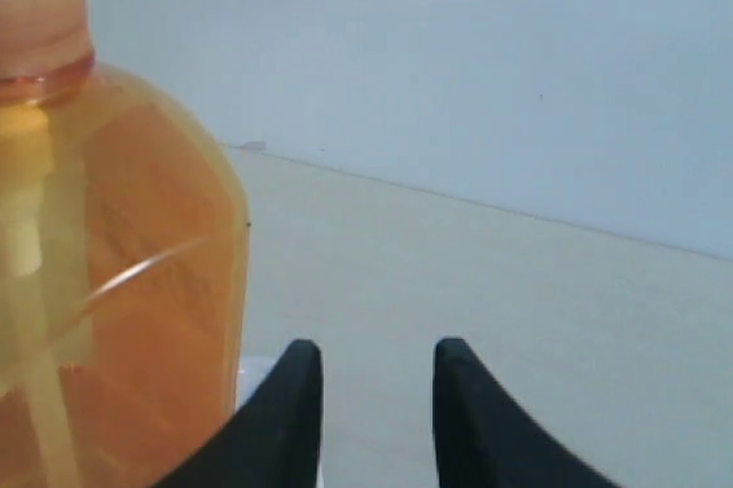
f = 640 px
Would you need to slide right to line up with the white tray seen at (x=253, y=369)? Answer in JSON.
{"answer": false}
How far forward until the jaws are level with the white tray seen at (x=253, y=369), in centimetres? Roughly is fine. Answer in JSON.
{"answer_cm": 19}
